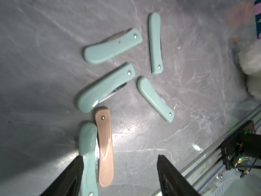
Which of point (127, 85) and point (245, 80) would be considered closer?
point (127, 85)

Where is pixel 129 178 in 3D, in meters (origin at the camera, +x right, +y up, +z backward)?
(-0.003, -0.120, -0.174)

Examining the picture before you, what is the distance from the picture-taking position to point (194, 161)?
25.4cm

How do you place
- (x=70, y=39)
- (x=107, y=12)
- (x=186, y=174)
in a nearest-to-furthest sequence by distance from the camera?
(x=70, y=39) < (x=107, y=12) < (x=186, y=174)

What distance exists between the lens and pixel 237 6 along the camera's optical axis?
0.378 metres

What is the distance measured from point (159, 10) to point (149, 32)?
0.053 meters

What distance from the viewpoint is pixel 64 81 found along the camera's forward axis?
0.430 ft

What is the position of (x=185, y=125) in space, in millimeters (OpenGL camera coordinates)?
(117, -54, -243)

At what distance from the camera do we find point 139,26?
0.188 metres

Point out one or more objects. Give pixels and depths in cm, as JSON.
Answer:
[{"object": "metal frame rail", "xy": [216, 161], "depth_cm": 29.6}]

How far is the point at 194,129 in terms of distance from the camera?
0.843 ft

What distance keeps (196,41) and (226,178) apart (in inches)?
13.66

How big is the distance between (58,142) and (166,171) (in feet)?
0.402

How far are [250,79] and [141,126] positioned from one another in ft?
1.417

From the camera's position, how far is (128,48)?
0.561 feet

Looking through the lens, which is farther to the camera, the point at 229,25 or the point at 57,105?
the point at 229,25

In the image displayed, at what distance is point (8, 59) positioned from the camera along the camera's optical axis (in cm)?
10.5

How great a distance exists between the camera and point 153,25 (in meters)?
0.198
